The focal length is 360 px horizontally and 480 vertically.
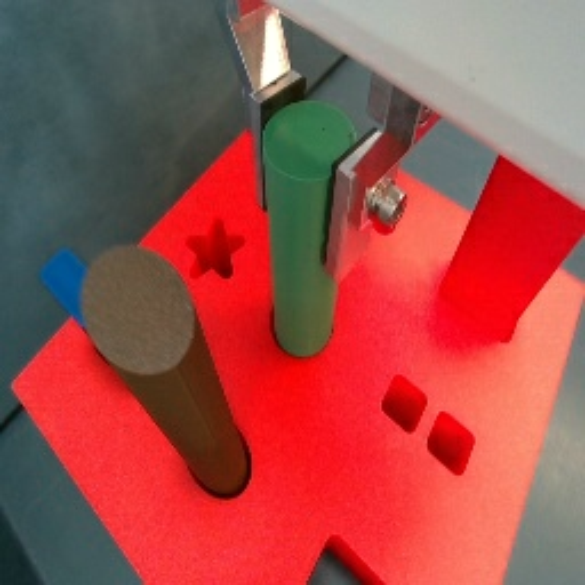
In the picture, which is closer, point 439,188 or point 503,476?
point 503,476

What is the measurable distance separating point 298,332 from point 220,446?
68 mm

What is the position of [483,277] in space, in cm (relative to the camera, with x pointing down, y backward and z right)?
(-0.6, -17.4, 9.7)

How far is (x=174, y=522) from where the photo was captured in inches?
6.27

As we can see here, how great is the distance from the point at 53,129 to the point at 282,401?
0.664 ft

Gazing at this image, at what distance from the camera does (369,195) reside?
0.393ft

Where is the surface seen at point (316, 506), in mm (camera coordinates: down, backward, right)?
(71, -160, 14)

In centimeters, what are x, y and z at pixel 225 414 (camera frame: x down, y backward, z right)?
(3.0, -12.0, -2.0)

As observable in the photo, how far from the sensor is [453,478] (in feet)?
0.531

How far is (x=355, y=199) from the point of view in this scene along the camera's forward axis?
0.385 ft

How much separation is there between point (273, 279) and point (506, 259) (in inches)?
4.21

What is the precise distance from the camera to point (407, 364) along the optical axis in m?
0.186

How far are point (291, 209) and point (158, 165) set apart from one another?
183mm

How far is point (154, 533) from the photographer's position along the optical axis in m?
0.158

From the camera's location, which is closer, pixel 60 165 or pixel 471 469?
pixel 471 469

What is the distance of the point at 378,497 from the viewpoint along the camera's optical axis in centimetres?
16.0

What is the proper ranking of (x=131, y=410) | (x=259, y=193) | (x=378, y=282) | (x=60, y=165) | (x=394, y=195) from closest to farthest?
(x=394, y=195), (x=259, y=193), (x=131, y=410), (x=378, y=282), (x=60, y=165)

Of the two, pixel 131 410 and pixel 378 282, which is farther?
pixel 378 282

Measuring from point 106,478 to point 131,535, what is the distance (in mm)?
25

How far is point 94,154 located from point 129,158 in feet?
0.074

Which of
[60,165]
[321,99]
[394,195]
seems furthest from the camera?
[321,99]

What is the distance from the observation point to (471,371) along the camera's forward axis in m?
0.183

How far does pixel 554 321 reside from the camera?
0.194 metres
